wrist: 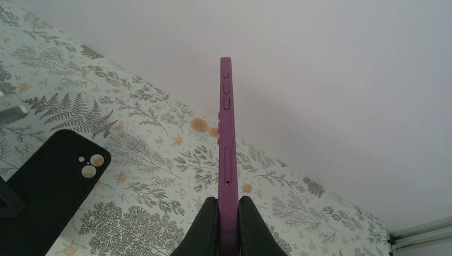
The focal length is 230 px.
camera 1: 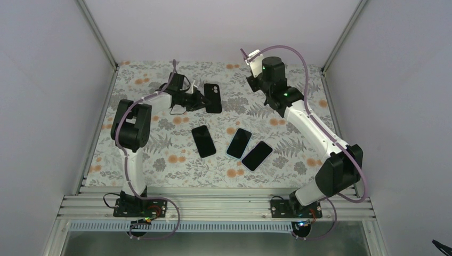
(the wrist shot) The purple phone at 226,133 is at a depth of 10.9 cm.
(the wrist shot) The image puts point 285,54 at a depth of 37.9 cm.
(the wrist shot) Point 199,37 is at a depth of 41.8 cm.
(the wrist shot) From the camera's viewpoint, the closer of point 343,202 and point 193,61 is point 193,61.
